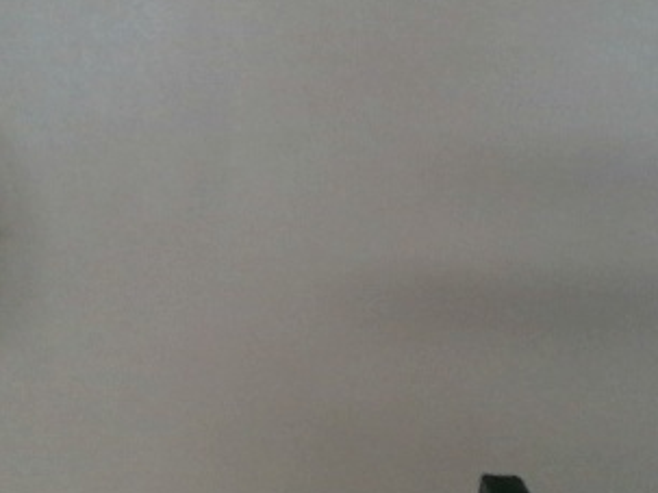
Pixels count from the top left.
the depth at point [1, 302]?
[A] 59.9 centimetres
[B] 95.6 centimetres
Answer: A
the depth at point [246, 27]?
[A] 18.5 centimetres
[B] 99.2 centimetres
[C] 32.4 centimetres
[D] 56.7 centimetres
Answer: D
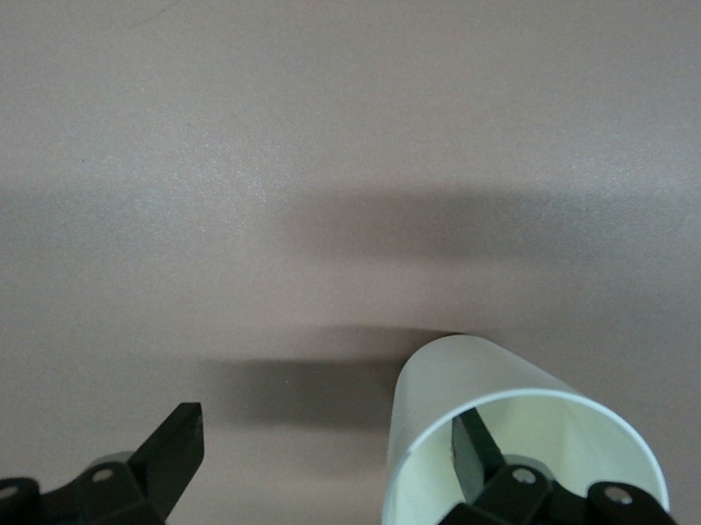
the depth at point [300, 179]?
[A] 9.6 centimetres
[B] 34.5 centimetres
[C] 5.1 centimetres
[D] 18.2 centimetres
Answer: D
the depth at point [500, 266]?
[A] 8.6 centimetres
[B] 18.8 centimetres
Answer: B
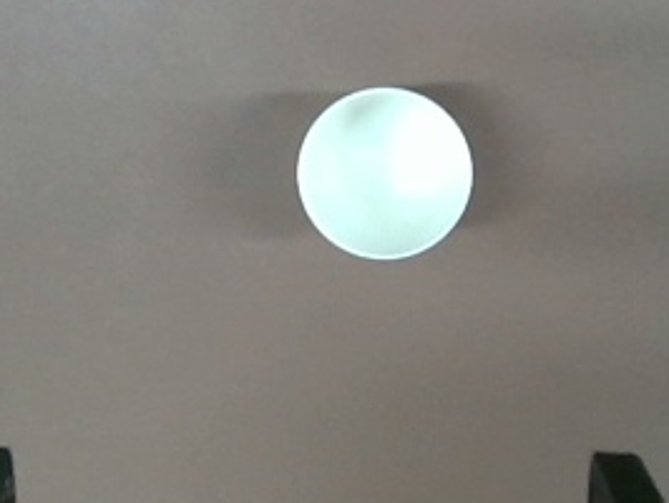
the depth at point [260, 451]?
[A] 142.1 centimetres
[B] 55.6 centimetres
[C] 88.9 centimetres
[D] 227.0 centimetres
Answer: B
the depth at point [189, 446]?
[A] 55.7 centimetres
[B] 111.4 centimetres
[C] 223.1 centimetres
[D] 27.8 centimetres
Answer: A
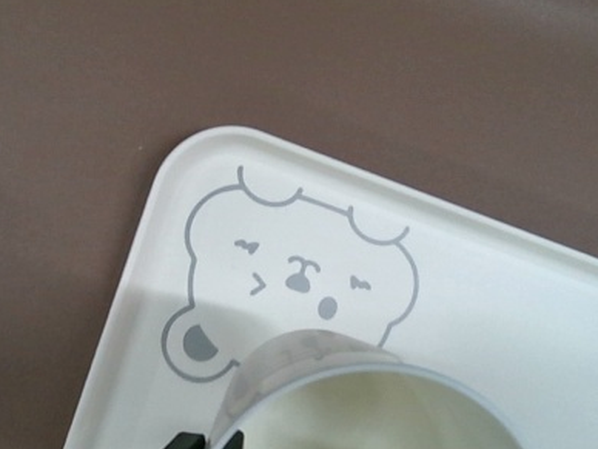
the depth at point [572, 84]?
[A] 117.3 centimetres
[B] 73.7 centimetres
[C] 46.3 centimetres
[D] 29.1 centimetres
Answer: D
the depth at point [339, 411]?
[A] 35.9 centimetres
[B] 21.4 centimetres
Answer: B
